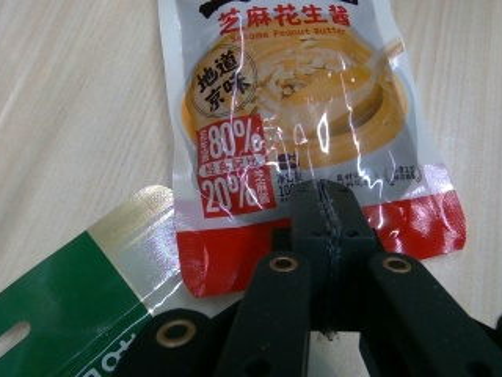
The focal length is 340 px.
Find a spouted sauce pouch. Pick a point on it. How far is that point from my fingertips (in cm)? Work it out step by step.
Where the fingertips would meet: pixel (317, 211), depth ≈ 11.4 cm
Spouted sauce pouch: pixel (301, 124), depth ≈ 10.6 cm
Forward = object depth - fingertip depth = 10.6 - 11.4 = -0.8 cm
Right of the fingertips ≈ -0.5 cm
Down from the fingertips ≈ -2.7 cm
Straight-line distance = √(forward² + right² + down²) = √((-0.8)² + (-0.5)² + (-2.7)²) = 2.9 cm
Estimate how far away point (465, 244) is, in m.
0.12
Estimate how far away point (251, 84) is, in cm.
10.8
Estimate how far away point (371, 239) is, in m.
0.07
